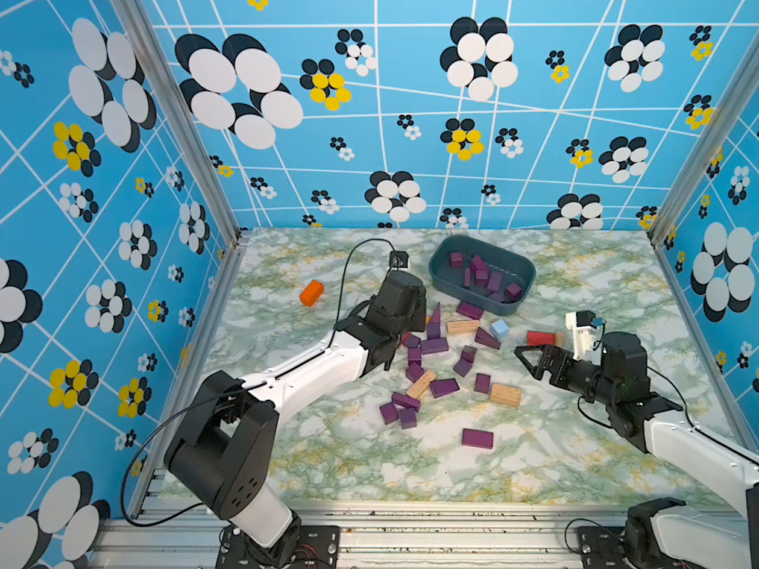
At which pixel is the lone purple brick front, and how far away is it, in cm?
(469, 437), 87.1 cm
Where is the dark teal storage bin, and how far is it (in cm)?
(495, 280), 110.9 cm
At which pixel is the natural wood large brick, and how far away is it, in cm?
(503, 395), 90.7 cm
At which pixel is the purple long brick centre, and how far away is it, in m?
(442, 387), 0.943 m
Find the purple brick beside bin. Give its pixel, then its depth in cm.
(462, 308), 106.0 cm
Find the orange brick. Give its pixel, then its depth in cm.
(310, 295), 106.9 cm
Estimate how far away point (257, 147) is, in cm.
107.0
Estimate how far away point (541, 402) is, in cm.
92.1
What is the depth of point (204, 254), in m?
1.140
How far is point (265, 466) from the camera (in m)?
0.478
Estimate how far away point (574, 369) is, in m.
0.770
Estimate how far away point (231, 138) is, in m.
1.042
